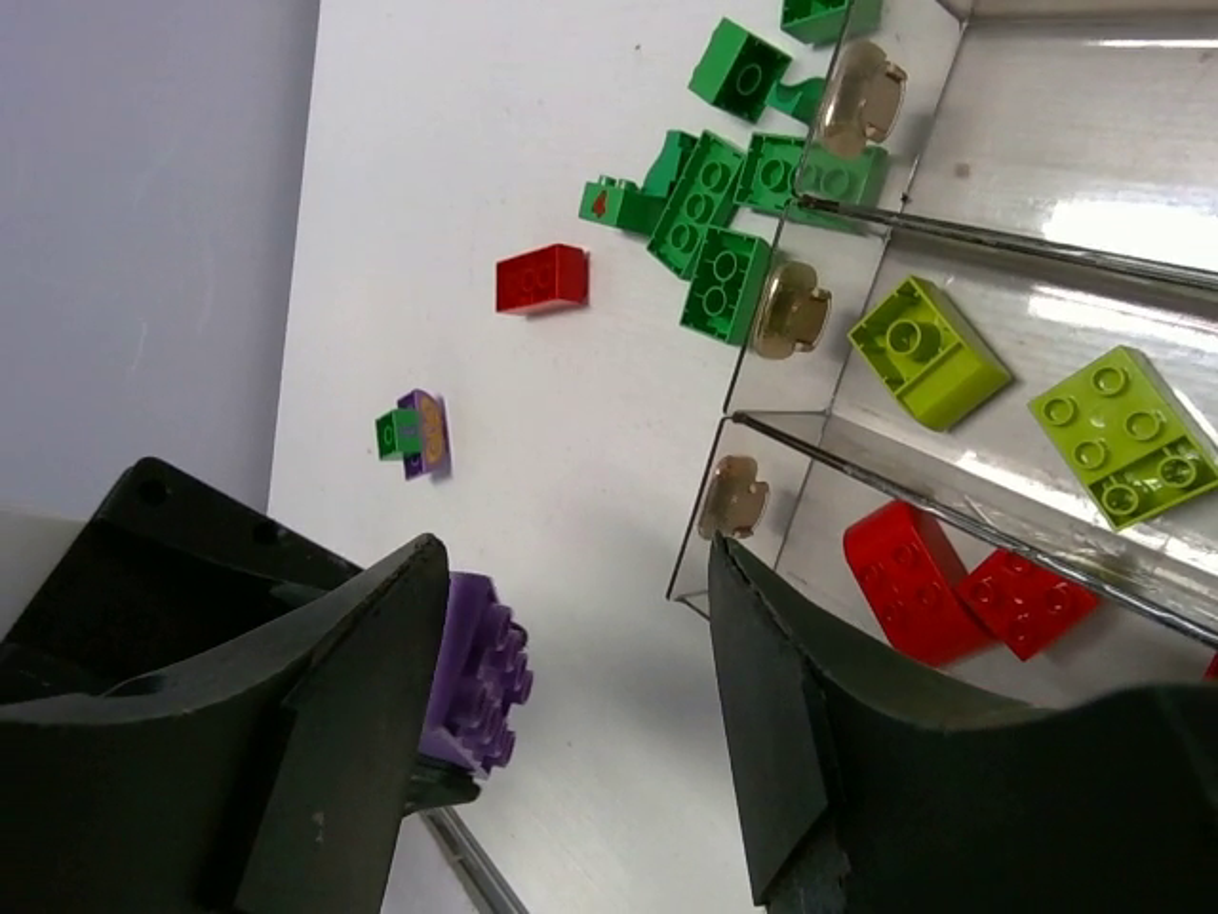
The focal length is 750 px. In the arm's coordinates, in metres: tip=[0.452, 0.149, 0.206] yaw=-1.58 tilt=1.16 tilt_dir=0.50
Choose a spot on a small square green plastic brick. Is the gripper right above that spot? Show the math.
Small square green plastic brick: at (1114, 419)
Where the gripper would land: (971, 529)
Offset right in the image: about 0.052 m
Offset up in the image: about 0.035 m
Image right, in the arm's axes = (cos(yaw), sin(yaw)) = (cos(-1.58), sin(-1.58)) = (-0.009, -1.000)
Image up, in the arm's axes = (-sin(yaw), cos(yaw)) = (1.000, -0.009)
Move = offset right * image right + offset up * image up = 0.052 * (-0.009, -1.000) + 0.035 * (1.000, -0.009) = (0.035, -0.052) m
Target = tip + move = (0.452, 0.149) + (0.035, -0.052) = (0.487, 0.097) m
Distance to move = sqrt(0.035^2 + (-0.052)^2) = 0.063 m
Lined up (within 0.02 m)? 0.063 >= 0.02, so no
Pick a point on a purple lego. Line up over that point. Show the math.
Purple lego: at (484, 676)
Where the gripper would land: (971, 529)
Offset right in the image: about -0.025 m
Offset up in the image: about -0.028 m
Image right, in the arm's axes = (cos(yaw), sin(yaw)) = (cos(-1.58), sin(-1.58)) = (-0.009, -1.000)
Image up, in the arm's axes = (-sin(yaw), cos(yaw)) = (1.000, -0.009)
Move = offset right * image right + offset up * image up = -0.025 * (-0.009, -1.000) + (-0.028) * (1.000, -0.009) = (-0.028, 0.025) m
Target = tip + move = (0.452, 0.149) + (-0.028, 0.025) = (0.424, 0.174) m
Distance to move = sqrt((-0.028)^2 + 0.025^2) = 0.038 m
Lined up to begin with (within 0.02 m)? 0.038 >= 0.02, so no
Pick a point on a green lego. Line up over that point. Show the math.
Green lego: at (737, 71)
Where the gripper would land: (971, 529)
Offset right in the image: about -0.083 m
Offset up in the image: about 0.197 m
Image right, in the arm's axes = (cos(yaw), sin(yaw)) = (cos(-1.58), sin(-1.58)) = (-0.009, -1.000)
Image up, in the arm's axes = (-sin(yaw), cos(yaw)) = (1.000, -0.009)
Move = offset right * image right + offset up * image up = -0.083 * (-0.009, -1.000) + 0.197 * (1.000, -0.009) = (0.198, 0.081) m
Target = tip + move = (0.452, 0.149) + (0.198, 0.081) = (0.650, 0.230) m
Distance to move = sqrt(0.198^2 + 0.081^2) = 0.214 m
Lined up to begin with (within 0.02 m)? 0.214 >= 0.02, so no
